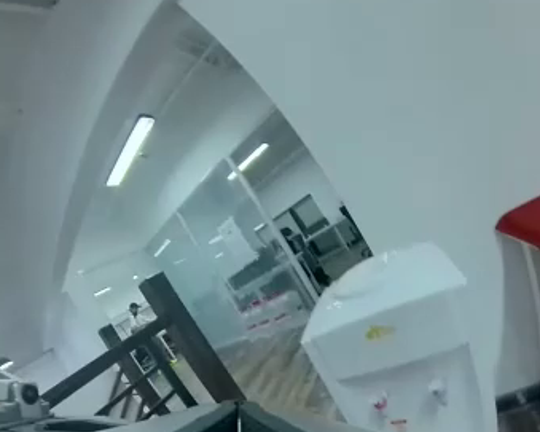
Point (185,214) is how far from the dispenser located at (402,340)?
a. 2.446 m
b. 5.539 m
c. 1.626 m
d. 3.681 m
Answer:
d. 3.681 m
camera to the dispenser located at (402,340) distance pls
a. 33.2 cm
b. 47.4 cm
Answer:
a. 33.2 cm
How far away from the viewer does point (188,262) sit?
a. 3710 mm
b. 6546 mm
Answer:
a. 3710 mm
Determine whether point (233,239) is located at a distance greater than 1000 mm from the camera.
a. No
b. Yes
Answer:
b. Yes
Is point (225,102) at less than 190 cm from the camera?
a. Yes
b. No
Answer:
b. No
